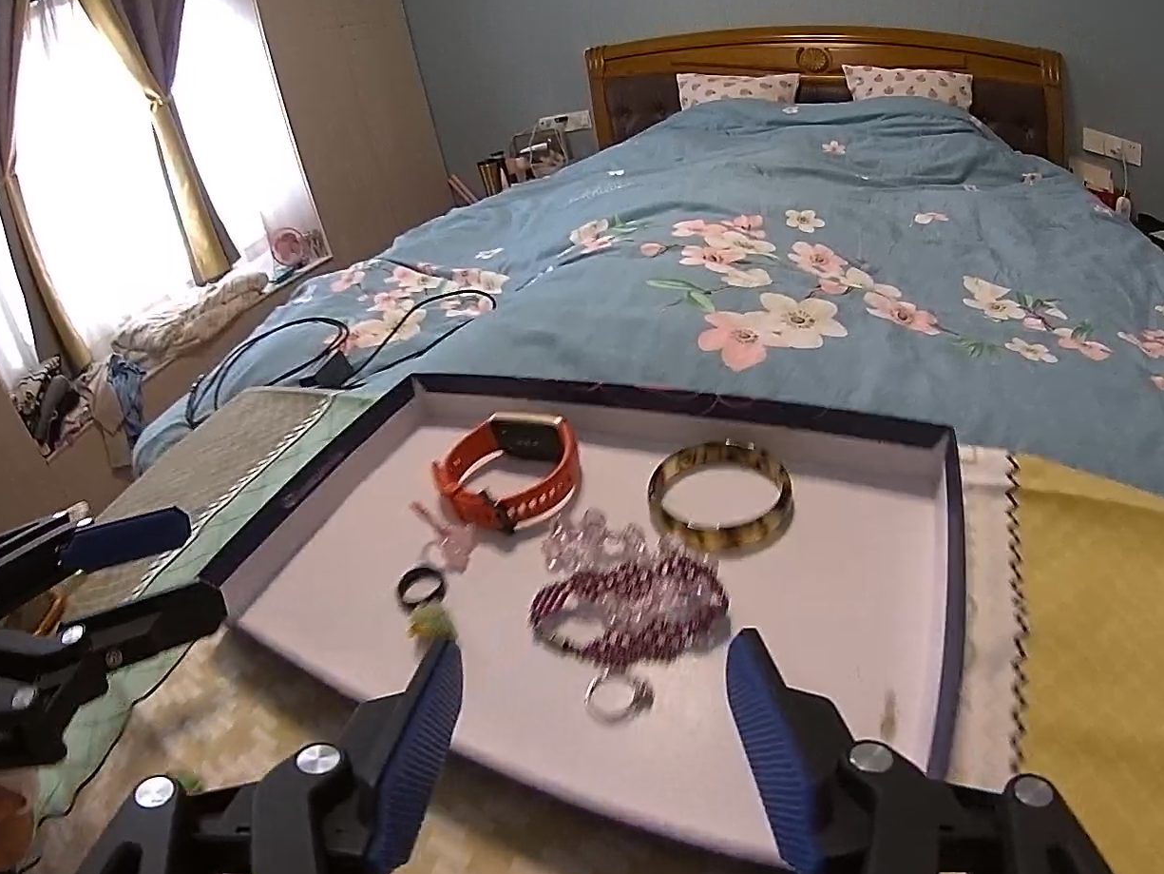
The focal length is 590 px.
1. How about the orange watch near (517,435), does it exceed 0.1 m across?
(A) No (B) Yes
(A) No
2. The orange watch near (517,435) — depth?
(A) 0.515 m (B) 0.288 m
(B) 0.288 m
